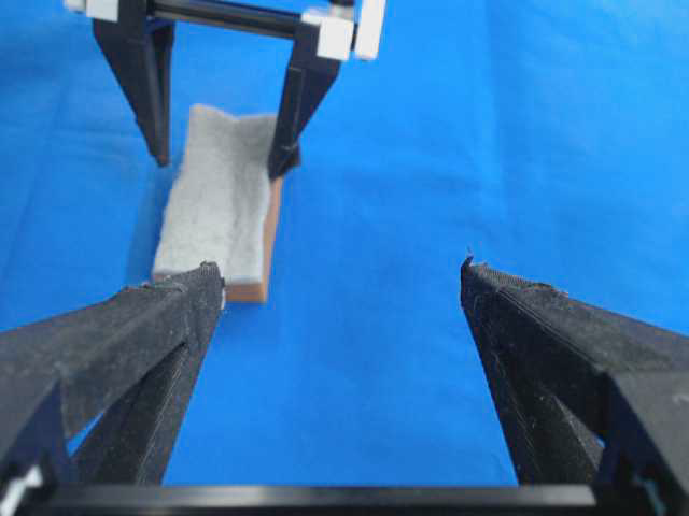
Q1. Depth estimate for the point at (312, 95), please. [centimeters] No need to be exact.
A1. around 30 centimeters

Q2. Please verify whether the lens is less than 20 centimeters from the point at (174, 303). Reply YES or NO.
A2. YES

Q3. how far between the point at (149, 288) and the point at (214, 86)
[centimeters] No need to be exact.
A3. around 30 centimeters

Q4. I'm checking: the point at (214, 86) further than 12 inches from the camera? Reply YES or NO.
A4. YES

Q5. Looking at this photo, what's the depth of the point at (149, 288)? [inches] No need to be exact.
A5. around 5 inches

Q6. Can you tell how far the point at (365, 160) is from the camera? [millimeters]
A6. around 395 millimeters

